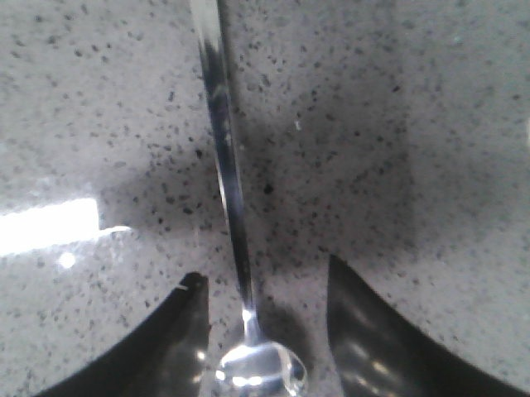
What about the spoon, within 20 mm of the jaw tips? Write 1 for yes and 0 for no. 0
